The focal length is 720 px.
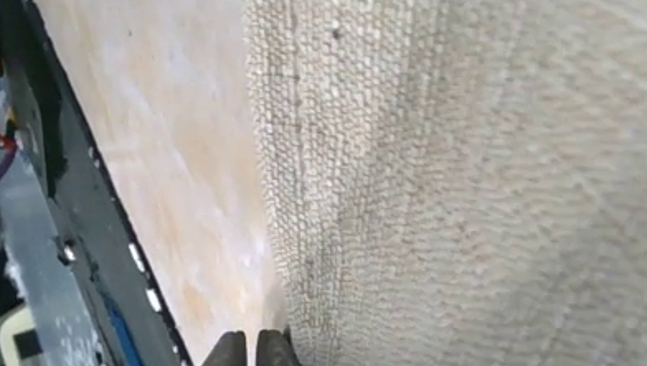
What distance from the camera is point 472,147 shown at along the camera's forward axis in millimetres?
78

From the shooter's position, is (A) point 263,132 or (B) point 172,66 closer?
(A) point 263,132

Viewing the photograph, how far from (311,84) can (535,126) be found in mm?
39

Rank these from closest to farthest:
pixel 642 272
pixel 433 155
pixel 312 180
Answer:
pixel 642 272
pixel 433 155
pixel 312 180

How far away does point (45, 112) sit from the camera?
28.5cm

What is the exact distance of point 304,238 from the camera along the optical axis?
0.114m

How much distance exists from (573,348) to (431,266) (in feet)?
0.072

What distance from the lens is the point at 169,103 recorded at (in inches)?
6.68

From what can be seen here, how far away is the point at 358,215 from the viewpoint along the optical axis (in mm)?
100

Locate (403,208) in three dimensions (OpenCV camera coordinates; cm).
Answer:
(1.0, 0.3, 9.1)

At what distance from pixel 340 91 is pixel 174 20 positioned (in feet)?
0.229

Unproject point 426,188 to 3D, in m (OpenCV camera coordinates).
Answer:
(0.012, 0.001, 0.086)

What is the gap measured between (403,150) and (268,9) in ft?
0.106

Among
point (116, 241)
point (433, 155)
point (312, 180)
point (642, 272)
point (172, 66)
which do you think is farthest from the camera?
point (116, 241)

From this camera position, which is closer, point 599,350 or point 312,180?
point 599,350

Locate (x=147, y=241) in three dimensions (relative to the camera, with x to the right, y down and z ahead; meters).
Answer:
(-0.056, 0.019, 0.225)

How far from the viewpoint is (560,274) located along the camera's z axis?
0.071 meters

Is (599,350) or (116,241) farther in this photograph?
(116,241)

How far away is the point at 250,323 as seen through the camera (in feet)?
0.525

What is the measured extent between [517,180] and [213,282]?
0.114m

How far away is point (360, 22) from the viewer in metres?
0.089

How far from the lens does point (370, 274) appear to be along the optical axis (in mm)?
101

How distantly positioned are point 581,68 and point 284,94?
0.171 feet
